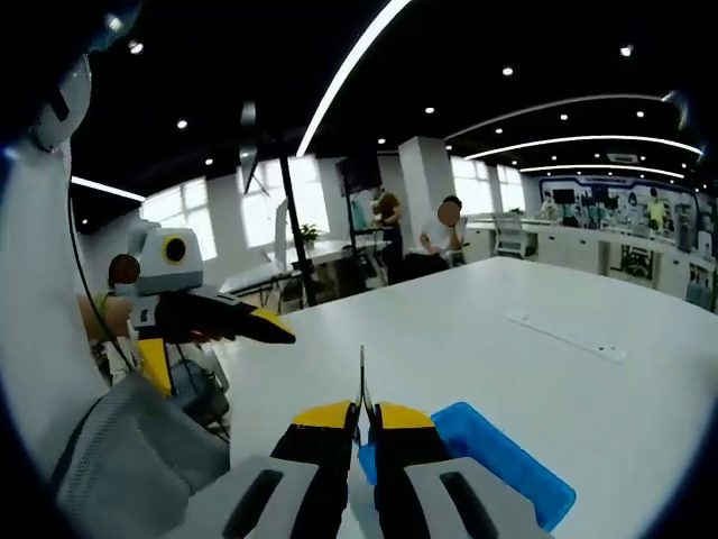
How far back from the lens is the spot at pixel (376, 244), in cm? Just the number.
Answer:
221.0
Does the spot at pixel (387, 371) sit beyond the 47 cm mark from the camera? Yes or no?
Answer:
no
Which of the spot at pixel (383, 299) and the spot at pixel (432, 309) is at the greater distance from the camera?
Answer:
spot at pixel (383, 299)
